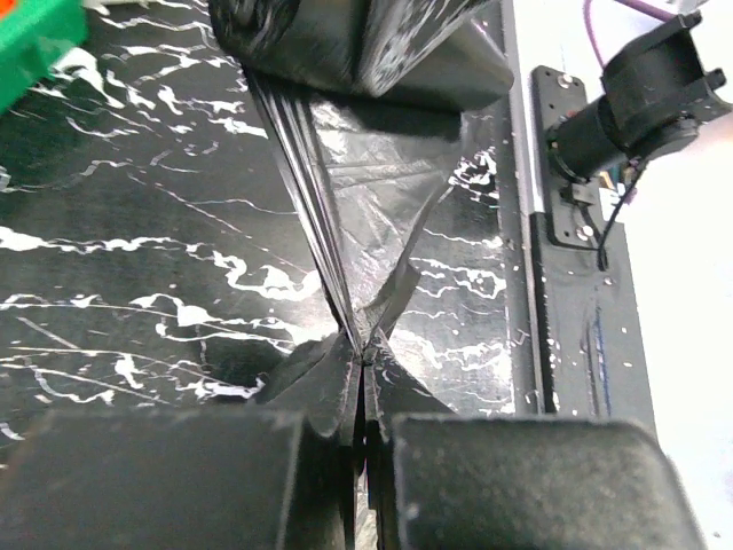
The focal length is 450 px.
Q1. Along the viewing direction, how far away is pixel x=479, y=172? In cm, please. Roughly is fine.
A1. The camera is 41 cm from pixel x=479, y=172.

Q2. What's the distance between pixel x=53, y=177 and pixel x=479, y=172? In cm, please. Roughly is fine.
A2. Approximately 33 cm.

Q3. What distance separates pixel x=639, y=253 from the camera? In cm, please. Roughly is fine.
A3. Looks like 47 cm.

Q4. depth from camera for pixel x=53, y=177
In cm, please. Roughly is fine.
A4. Roughly 28 cm.

